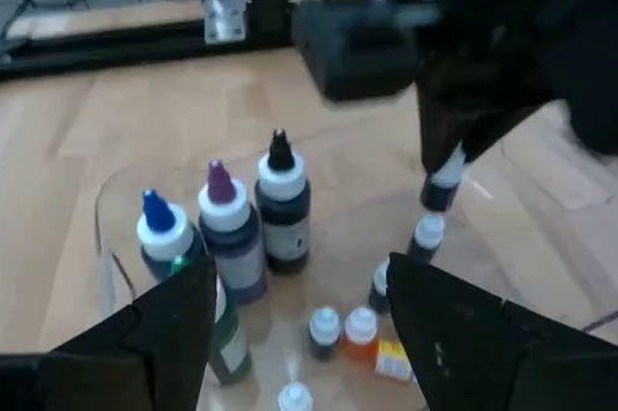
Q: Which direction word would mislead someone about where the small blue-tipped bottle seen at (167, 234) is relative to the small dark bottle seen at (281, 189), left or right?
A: Right
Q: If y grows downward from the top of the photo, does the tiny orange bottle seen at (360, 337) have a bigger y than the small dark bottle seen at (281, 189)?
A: Yes
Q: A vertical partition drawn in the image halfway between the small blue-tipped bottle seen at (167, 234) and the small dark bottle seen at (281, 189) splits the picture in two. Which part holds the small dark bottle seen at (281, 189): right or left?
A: Right
